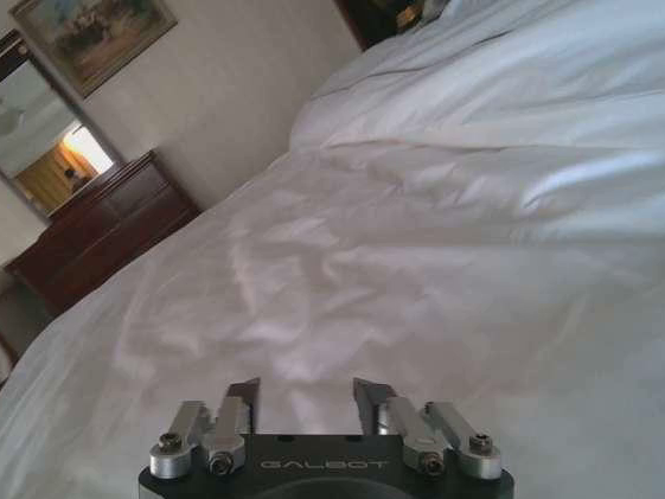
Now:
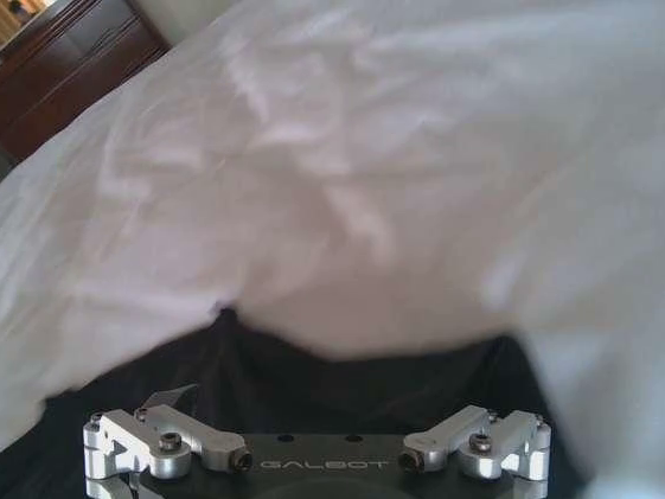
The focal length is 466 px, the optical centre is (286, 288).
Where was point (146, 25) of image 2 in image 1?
[177, 191]
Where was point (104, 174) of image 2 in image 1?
[120, 348]
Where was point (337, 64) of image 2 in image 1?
[310, 269]
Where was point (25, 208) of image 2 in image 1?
[50, 373]
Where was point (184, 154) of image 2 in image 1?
[186, 338]
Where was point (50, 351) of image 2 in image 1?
out of view
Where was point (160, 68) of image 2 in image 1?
[179, 241]
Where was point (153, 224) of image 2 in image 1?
[152, 410]
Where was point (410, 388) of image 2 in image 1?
out of view
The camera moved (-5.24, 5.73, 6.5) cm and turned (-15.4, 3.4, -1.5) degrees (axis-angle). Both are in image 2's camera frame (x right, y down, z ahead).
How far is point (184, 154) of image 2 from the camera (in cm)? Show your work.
Same point in image 1: (186, 338)
Lens distortion: small
Without the rotation = (186, 338) rotated by (15.4, -3.4, 1.5) degrees = (156, 209)
Shift in y = 209 - 154 = 55 px
Pixels from centre = 209 - 288 = -79 px
Depth = (focal length * move down - pixels from centre * move ahead) / shift = (466 * 5.73 - (-79) * 6.5) / 55 = (2670.18 - (-513.5)) / 55 = 3183.68 / 55 = 57.9 cm
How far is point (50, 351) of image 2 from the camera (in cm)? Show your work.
Same point in image 1: out of view, so can't triangulate
Depth by eye: about 42.5 cm
